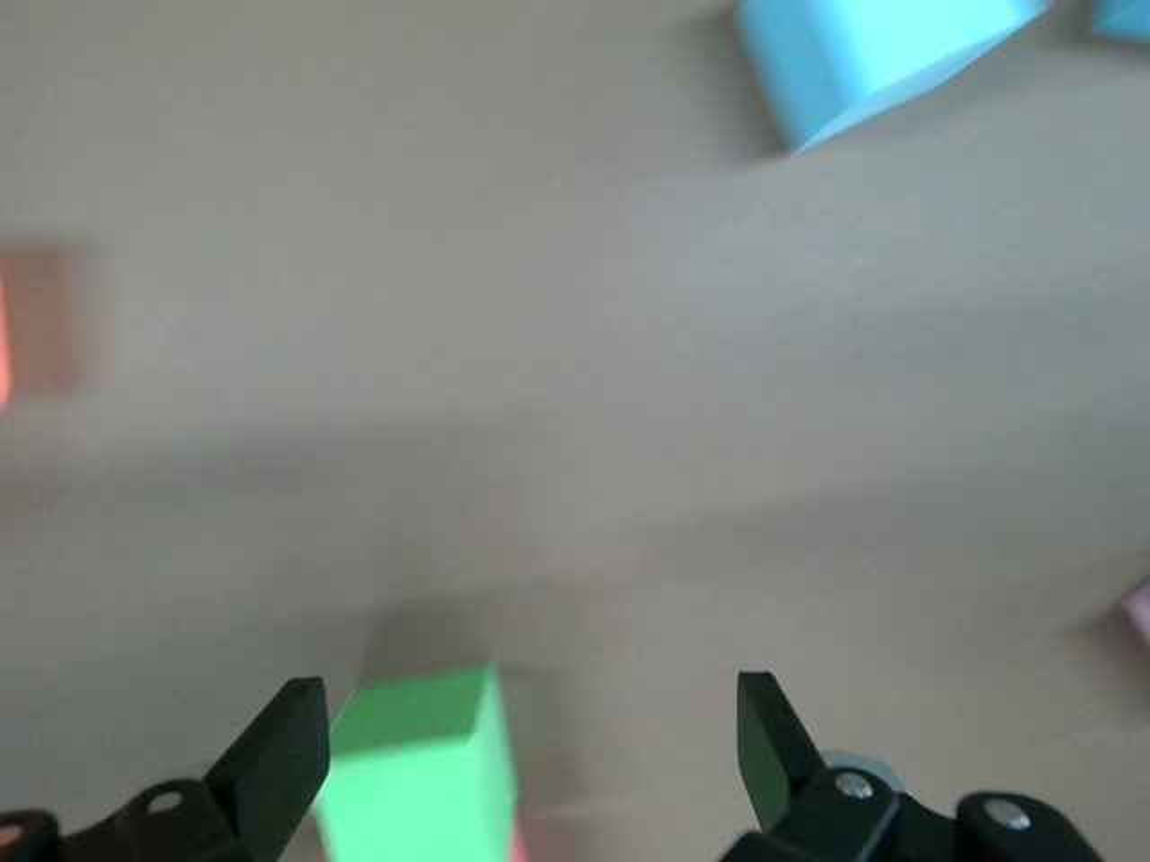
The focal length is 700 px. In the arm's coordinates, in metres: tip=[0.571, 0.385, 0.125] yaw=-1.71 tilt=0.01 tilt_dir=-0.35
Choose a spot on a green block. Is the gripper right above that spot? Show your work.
Green block: pixel (421, 780)
Spot straight below the gripper: (549, 544)
Error right in the picture ≈ -0.044 m
Error up in the picture ≈ -0.068 m
Picture right, in the arm's axes = (cos(yaw), sin(yaw)) = (cos(-1.71), sin(-1.71)) = (-0.139, -0.990)
Picture up, in the arm's axes = (-sin(yaw), cos(yaw)) = (0.990, -0.139)
Move = error right × picture right + error up × picture up = -0.044 × (-0.139, -0.990) + (-0.068) × (0.990, -0.139) = (-0.061, 0.053) m
Goal = tip + move = (0.571, 0.385) + (-0.061, 0.053) = (0.510, 0.438) m
Distance to move = √((-0.061)² + 0.053²) = 0.081 m
Lined up (within 0.02 m)? 0.081 ≥ 0.02, so no
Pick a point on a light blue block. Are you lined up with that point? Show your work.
Light blue block: pixel (836, 61)
Spot straight below the gripper: (549, 544)
Error right in the picture ≈ 0.096 m
Error up in the picture ≈ 0.170 m
Picture right, in the arm's axes = (cos(yaw), sin(yaw)) = (cos(-1.71), sin(-1.71)) = (-0.139, -0.990)
Picture up, in the arm's axes = (-sin(yaw), cos(yaw)) = (0.990, -0.139)
Move = error right × picture right + error up × picture up = 0.096 × (-0.139, -0.990) + 0.170 × (0.990, -0.139) = (0.155, -0.119) m
Goal = tip + move = (0.571, 0.385) + (0.155, -0.119) = (0.726, 0.266) m
Distance to move = √(0.155² + (-0.119)²) = 0.195 m
Lined up (within 0.02 m)? 0.195 ≥ 0.02, so no
